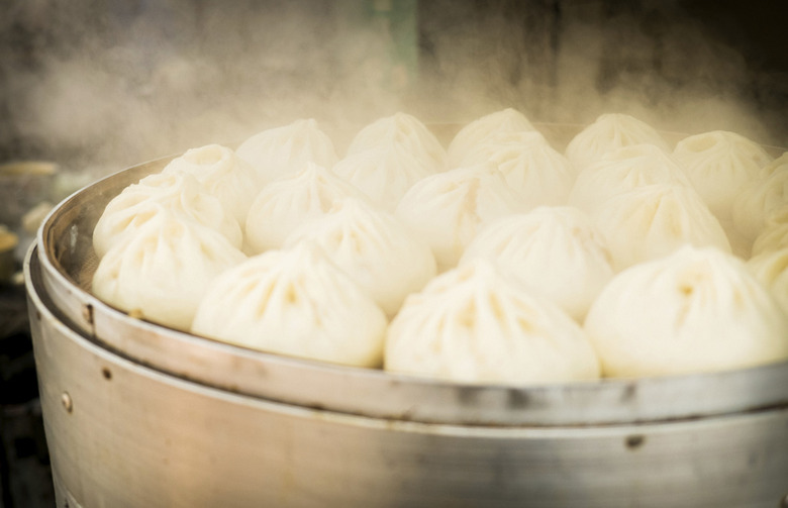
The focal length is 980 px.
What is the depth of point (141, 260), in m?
0.498
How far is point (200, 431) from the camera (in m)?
0.402
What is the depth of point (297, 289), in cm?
43.7
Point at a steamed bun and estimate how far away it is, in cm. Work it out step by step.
Location: (486, 332)
Edges: (393, 320), (593, 350)
Size in the image = sqrt((593 - 393)**2 + (350 - 320)**2) = 202 px
Real size ~ 8.5 cm
Distance from the camera = focal length * real size / size in the image = 980 * 8.5 / 202 = 41.2 cm
